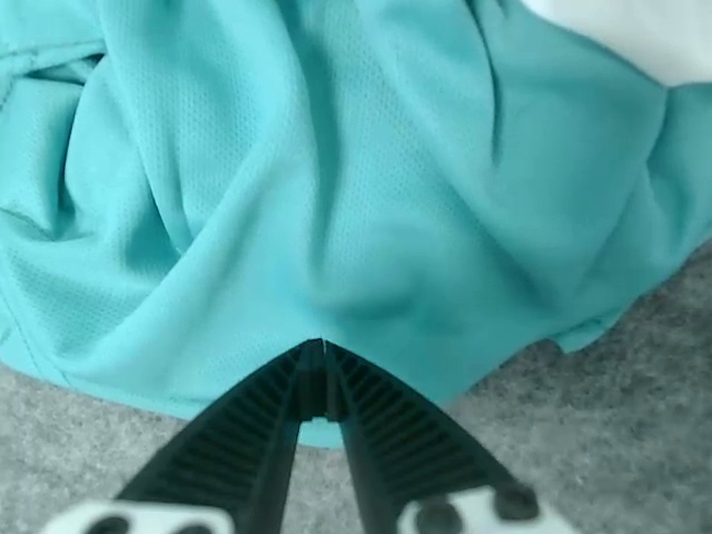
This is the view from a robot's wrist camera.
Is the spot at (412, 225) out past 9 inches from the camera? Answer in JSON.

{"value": false}

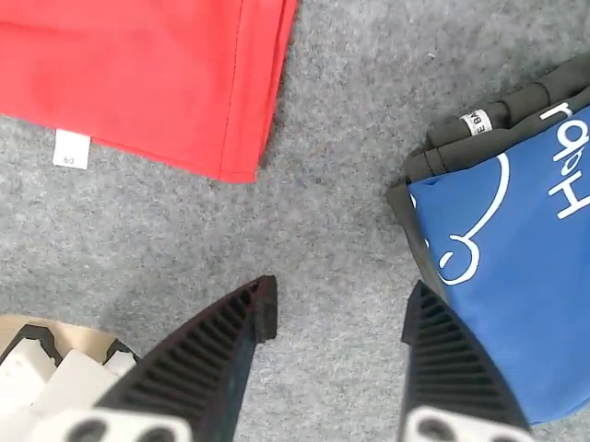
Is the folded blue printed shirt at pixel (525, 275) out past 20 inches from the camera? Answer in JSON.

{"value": false}

